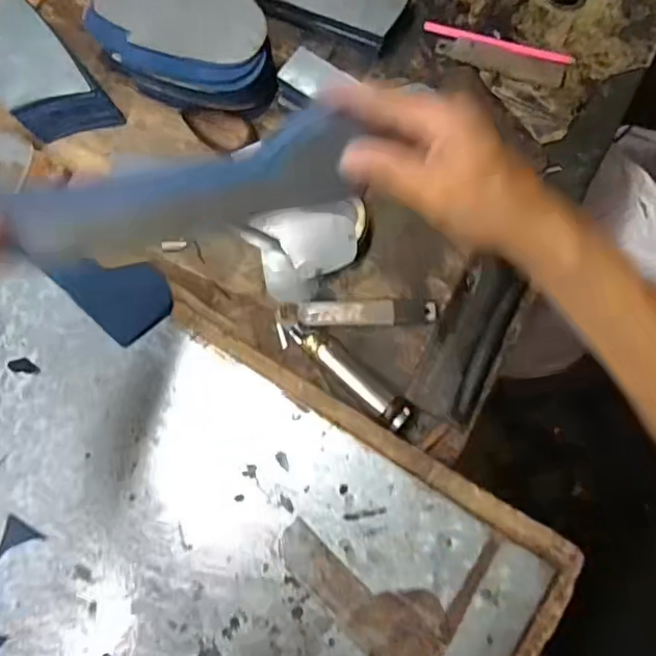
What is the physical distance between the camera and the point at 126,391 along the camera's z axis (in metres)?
0.501

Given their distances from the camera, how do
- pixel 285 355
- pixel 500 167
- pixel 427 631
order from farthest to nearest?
pixel 285 355
pixel 427 631
pixel 500 167

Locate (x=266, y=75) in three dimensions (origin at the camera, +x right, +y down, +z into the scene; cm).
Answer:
(-5.6, -23.3, 51.9)

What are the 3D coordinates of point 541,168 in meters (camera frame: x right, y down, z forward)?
(0.206, -0.155, 0.554)

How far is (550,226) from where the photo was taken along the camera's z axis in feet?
1.035

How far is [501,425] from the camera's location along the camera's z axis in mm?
1371

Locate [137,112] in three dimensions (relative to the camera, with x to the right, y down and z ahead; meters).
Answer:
(-0.185, -0.211, 0.557)

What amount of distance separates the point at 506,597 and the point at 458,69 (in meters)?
0.474

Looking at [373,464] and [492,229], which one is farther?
[373,464]

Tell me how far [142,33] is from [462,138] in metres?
0.329

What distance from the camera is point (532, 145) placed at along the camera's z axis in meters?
0.560

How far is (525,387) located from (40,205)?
110.0 cm

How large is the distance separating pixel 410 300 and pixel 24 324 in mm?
334

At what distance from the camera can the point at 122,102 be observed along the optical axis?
559mm

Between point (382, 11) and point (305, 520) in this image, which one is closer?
point (305, 520)

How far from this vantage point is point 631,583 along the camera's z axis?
51.88 inches

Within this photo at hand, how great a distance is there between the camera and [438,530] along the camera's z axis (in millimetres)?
469

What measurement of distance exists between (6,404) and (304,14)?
448mm

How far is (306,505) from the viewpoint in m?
0.481

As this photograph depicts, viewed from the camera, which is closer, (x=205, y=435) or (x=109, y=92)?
(x=205, y=435)

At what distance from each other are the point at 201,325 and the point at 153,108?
225mm

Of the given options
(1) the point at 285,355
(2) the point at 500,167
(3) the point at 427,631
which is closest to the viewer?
(2) the point at 500,167

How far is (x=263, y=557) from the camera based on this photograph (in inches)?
18.96
